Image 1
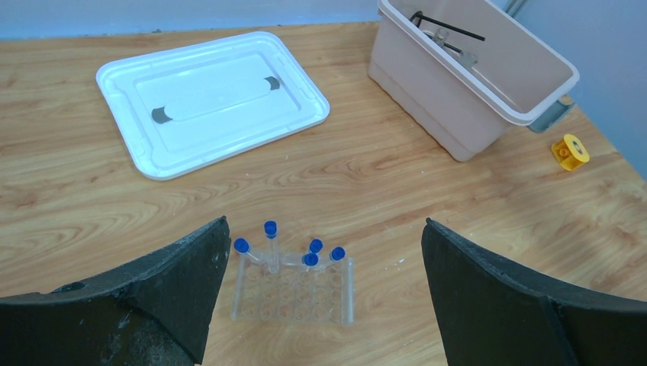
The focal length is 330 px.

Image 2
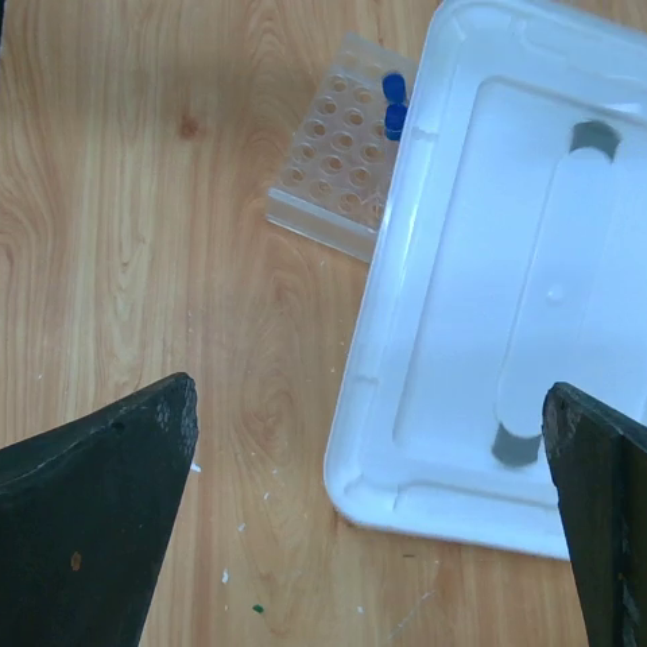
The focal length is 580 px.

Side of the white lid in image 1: left.
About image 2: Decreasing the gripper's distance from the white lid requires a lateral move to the right.
